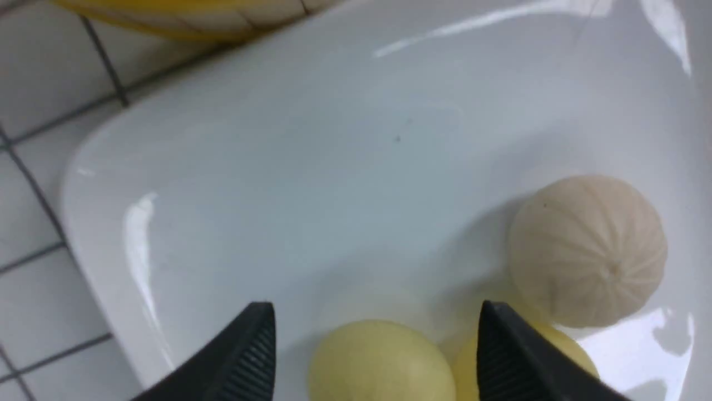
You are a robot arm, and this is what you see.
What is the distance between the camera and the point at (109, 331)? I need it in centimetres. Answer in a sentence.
The depth is 21.2 cm.
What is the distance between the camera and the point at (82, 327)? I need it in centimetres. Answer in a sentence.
The depth is 21.2 cm.
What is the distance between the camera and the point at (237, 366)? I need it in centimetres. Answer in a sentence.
The depth is 8.7 cm.
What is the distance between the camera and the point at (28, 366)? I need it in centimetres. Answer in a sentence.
The depth is 21.5 cm.
